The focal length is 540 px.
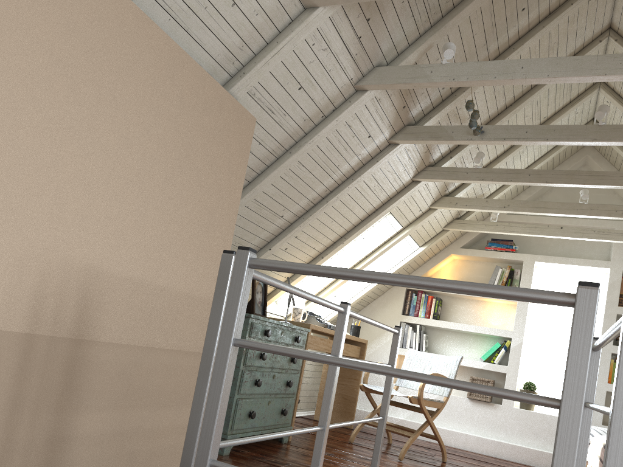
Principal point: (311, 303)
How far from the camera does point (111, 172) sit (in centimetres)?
158

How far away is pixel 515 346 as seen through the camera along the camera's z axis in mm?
4791

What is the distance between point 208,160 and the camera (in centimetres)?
199

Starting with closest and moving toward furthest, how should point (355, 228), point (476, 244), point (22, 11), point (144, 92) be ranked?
point (22, 11) → point (144, 92) → point (355, 228) → point (476, 244)

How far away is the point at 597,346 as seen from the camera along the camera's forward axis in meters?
1.45

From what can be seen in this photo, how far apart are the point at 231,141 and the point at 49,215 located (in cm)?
88

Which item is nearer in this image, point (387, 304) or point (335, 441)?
point (335, 441)

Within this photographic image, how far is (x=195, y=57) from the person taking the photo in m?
1.92

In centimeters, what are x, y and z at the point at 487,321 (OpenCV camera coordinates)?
(168, 18, 511)

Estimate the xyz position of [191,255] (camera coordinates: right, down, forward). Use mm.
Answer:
(-441, -177, 1973)

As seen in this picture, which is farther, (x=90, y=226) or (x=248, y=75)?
(x=248, y=75)

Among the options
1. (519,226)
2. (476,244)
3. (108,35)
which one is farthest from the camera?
(476,244)

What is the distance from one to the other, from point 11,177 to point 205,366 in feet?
2.22

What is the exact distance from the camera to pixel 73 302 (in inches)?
59.7

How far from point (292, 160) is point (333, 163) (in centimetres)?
36

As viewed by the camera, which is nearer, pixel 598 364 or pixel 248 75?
pixel 598 364

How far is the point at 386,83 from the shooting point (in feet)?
7.95

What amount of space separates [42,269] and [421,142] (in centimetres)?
220

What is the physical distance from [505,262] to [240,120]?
3.63m

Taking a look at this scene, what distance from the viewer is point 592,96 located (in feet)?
13.1

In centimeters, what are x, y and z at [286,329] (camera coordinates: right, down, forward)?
(-15, 17, 331)

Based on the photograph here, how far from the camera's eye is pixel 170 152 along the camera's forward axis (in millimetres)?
1798

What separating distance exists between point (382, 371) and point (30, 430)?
1.03 m
